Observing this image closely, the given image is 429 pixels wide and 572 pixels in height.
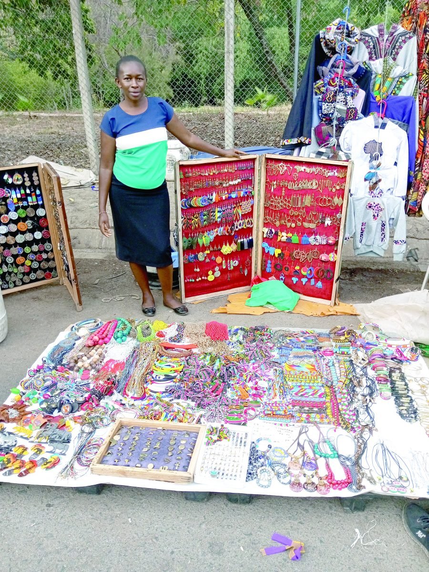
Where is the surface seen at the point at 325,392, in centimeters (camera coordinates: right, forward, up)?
(72, 297, -68)

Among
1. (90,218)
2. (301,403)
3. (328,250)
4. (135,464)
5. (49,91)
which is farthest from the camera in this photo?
(49,91)

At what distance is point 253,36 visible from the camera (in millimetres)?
6785

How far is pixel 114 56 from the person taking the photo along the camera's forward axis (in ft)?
25.1

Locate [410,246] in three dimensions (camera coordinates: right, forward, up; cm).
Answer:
(224, 528, 46)

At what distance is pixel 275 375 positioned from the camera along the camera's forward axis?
312 centimetres

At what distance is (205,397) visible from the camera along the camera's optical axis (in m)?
2.94

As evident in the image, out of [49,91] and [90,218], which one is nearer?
[90,218]

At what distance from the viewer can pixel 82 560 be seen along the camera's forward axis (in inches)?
83.0

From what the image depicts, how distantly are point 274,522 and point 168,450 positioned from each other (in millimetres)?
648

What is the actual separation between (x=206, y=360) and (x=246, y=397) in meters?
0.47

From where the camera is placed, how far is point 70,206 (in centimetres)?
593

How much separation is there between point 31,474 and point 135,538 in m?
0.65

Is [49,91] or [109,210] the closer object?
[109,210]

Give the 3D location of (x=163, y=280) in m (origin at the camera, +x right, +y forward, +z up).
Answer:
(-0.46, 4.13, 0.05)

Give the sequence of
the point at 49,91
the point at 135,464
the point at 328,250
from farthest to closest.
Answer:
the point at 49,91 → the point at 328,250 → the point at 135,464

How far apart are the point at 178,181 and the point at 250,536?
2733 mm

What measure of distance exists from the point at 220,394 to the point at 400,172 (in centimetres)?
253

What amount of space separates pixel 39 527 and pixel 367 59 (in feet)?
14.0

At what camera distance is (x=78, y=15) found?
19.1 ft

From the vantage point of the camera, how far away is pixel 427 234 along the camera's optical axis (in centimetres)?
539

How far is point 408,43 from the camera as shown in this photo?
3.95 meters
